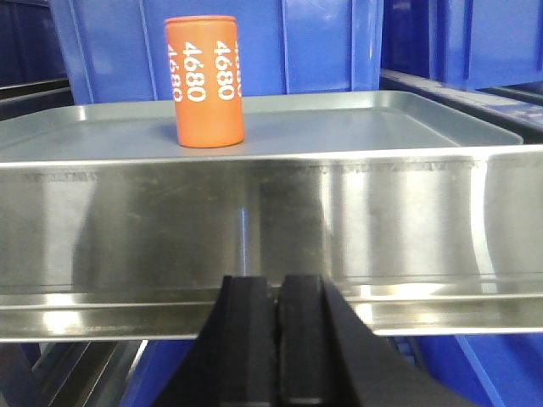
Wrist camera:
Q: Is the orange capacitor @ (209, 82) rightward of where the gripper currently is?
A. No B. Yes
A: A
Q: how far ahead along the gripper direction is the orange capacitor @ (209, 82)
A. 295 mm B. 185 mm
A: B
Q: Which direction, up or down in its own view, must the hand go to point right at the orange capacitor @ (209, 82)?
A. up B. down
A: A
